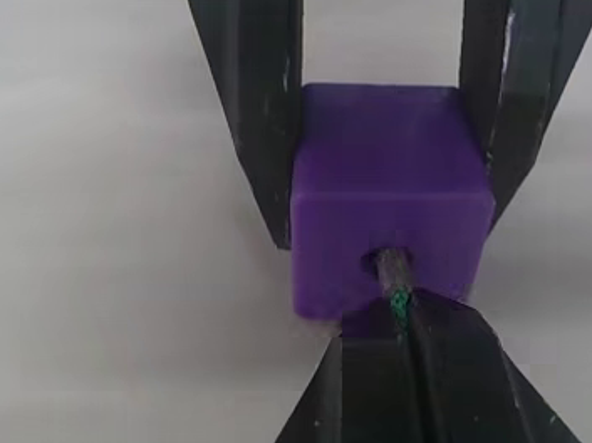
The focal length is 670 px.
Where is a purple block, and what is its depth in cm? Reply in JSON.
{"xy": [388, 165], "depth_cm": 9.5}
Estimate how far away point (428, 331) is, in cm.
8.0
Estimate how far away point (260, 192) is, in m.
0.10
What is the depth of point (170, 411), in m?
0.10
